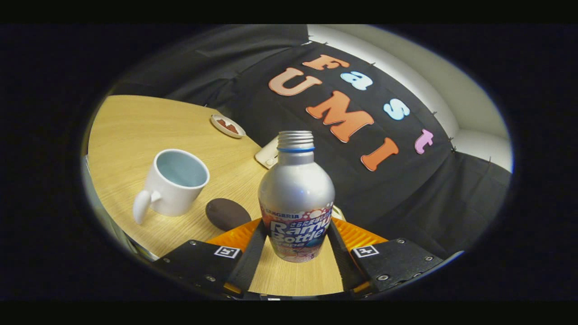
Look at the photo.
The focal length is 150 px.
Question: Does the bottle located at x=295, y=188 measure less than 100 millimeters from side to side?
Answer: Yes.

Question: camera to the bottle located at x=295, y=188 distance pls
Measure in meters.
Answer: I'd say 0.104 meters.

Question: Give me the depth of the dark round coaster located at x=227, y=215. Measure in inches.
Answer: 10.7 inches or so.

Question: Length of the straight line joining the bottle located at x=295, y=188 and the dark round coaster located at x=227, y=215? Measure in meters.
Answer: It's about 0.242 meters.

